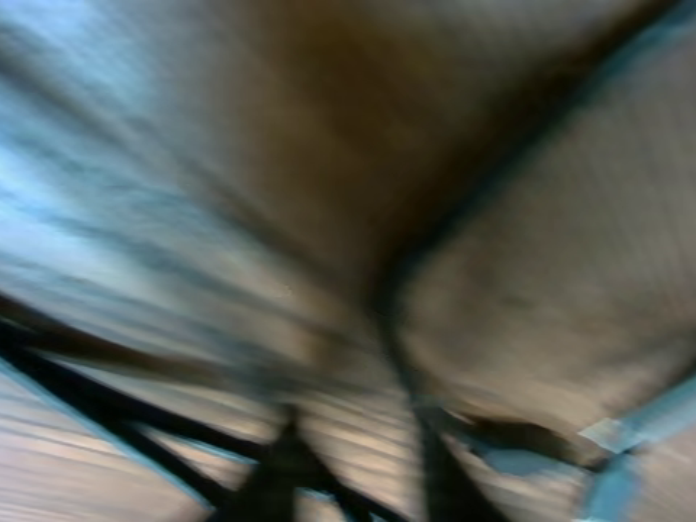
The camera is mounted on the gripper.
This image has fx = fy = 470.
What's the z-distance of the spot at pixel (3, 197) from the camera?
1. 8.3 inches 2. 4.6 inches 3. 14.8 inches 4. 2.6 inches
4
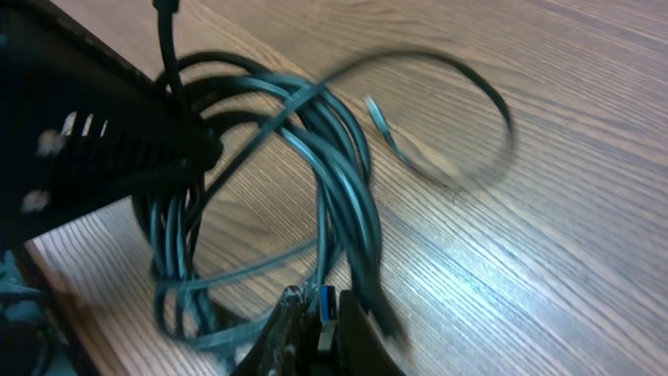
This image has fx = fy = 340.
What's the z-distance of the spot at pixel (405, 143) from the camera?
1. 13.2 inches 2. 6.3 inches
1
